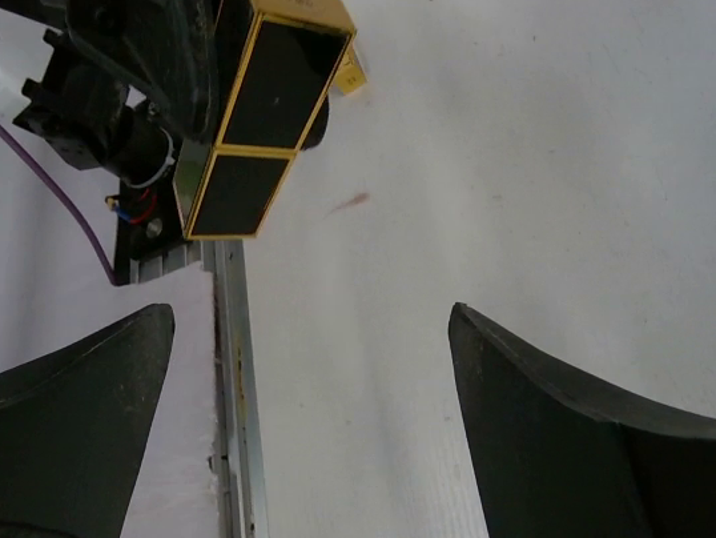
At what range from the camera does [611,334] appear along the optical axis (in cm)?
28.9

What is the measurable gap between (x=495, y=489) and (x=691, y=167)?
10.50 inches

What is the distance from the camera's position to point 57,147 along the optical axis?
0.418 m

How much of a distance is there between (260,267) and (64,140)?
0.188 meters

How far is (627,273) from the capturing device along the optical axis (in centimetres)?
29.6

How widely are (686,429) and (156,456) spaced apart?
0.405 metres

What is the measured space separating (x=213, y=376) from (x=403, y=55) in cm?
29.8

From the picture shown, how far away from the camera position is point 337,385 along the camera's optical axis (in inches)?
13.86

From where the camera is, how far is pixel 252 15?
101 millimetres

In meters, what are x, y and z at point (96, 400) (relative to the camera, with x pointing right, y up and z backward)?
(-0.052, -0.026, -0.100)

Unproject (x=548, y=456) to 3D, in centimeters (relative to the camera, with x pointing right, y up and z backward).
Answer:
(3.1, -3.0, -8.5)

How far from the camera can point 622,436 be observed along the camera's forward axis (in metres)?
0.065

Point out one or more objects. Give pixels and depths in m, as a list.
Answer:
- tube [258, 92]: 0.115 m

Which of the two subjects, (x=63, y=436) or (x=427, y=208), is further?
(x=427, y=208)

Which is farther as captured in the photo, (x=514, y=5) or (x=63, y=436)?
(x=514, y=5)

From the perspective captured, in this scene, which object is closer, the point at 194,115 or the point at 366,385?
the point at 194,115

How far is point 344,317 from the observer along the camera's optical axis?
14.44 inches

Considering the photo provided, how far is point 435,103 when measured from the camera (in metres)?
0.393
